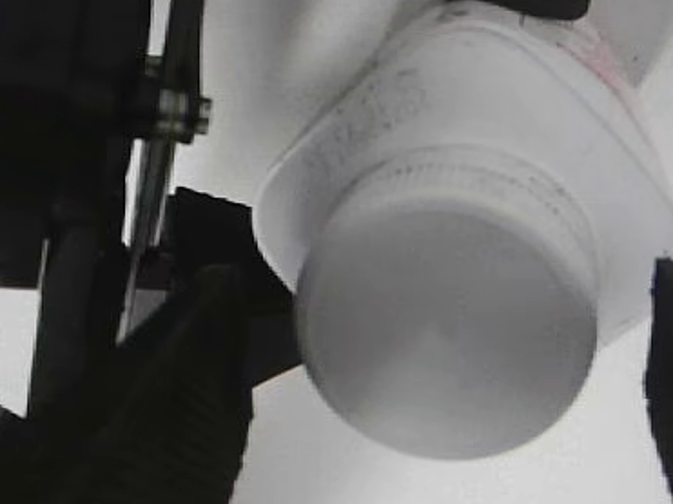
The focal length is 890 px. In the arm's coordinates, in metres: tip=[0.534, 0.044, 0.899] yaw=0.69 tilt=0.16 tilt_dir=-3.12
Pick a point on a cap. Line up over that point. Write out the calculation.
Cap: pixel (447, 321)
Where the gripper would land: (451, 329)
Error right in the picture ~ 0.000 m
Error up in the picture ~ 0.003 m
Picture right, in the arm's axes = (cos(yaw), sin(yaw)) = (cos(0.69), sin(0.69)) = (0.771, 0.637)
Picture up, in the arm's axes = (-sin(yaw), cos(yaw)) = (-0.637, 0.771)
Move = error right * picture right + error up * picture up = 0.000 * (0.771, 0.637) + 0.003 * (-0.637, 0.771) = (-0.002, 0.002) m
Goal = tip + move = (0.534, 0.044) + (-0.002, 0.002) = (0.532, 0.046) m
Length of the move = sqrt((-0.002)**2 + 0.002**2) = 0.003 m
Lined up before the move (within 0.02 m)? 0.003 < 0.02, so yes
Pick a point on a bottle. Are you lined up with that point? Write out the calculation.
Bottle: pixel (476, 106)
Where the gripper would land: (451, 329)
Error right in the picture ~ 0.001 m
Error up in the picture ~ 0.025 m
Picture right, in the arm's axes = (cos(yaw), sin(yaw)) = (cos(0.69), sin(0.69)) = (0.771, 0.637)
Picture up, in the arm's axes = (-sin(yaw), cos(yaw)) = (-0.637, 0.771)
Move = error right * picture right + error up * picture up = 0.001 * (0.771, 0.637) + 0.025 * (-0.637, 0.771) = (-0.015, 0.020) m
Goal = tip + move = (0.534, 0.044) + (-0.015, 0.020) = (0.519, 0.064) m
Length of the move = sqrt((-0.015)**2 + 0.020**2) = 0.025 m
Lined up (within 0.02 m)? 0.025 >= 0.02, so no
